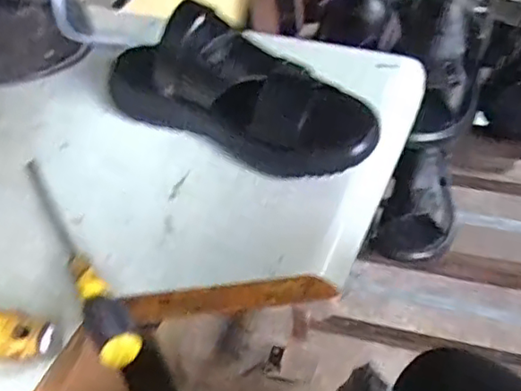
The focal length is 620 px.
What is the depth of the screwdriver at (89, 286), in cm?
48.7
